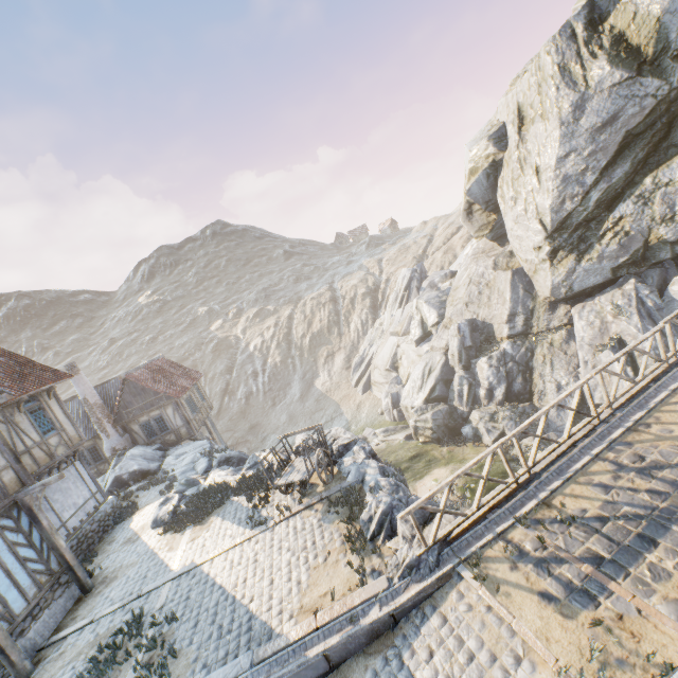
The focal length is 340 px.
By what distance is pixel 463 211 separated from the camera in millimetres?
31516

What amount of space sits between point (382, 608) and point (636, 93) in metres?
22.9

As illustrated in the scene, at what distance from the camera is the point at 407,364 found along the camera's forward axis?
3566 centimetres

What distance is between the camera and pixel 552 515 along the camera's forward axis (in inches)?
269

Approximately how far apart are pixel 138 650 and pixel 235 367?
5025 cm

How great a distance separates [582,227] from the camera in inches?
762

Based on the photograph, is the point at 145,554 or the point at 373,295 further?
the point at 373,295

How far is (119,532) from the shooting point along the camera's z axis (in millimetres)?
14828

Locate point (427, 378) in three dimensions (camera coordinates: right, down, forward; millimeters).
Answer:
(7910, 3552, 30312)

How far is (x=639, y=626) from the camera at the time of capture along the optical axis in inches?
186

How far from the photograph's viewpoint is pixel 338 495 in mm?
10633

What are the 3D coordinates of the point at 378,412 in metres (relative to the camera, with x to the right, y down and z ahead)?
(4.24, 7.87, 36.22)

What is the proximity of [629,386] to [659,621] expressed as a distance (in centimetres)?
608

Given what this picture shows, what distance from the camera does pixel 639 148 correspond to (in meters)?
16.6

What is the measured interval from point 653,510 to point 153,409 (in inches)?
1007

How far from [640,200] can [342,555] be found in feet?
69.8

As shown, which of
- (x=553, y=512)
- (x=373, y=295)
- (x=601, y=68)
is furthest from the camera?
(x=373, y=295)

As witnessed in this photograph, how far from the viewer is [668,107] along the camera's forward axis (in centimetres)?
1548

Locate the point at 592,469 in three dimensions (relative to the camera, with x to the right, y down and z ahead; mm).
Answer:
(5564, 2869, 7434)

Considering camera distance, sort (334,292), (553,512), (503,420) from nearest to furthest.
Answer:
1. (553,512)
2. (503,420)
3. (334,292)

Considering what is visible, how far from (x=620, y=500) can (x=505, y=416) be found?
17.5m

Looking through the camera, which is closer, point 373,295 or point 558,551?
point 558,551

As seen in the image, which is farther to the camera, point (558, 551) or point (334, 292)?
point (334, 292)
